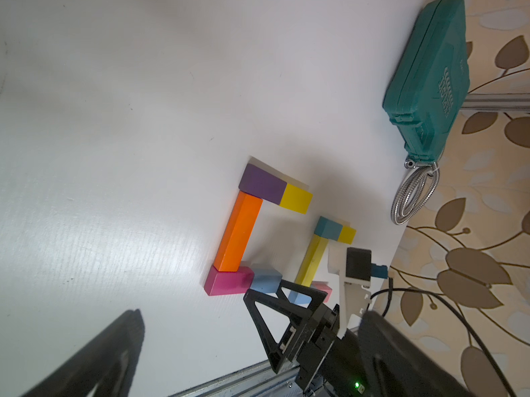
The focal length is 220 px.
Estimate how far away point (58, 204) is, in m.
0.16
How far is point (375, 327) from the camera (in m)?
0.08
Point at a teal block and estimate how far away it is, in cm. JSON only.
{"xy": [329, 228], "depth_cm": 37.8}
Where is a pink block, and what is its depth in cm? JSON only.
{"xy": [224, 283], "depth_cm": 26.3}
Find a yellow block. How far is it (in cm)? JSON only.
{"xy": [295, 201], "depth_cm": 30.2}
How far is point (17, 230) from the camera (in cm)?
15.3
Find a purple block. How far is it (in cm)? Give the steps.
Position in the image: (259, 184)
Edge pixels: (258, 197), (267, 172)
Size in the image = √((267 - 258)² + (197 - 172)²) = 27 px
Real size ≈ 2.9 cm
Distance from the camera = focal length · real size / size in the image = 220 · 2.9 / 27 = 23.6 cm
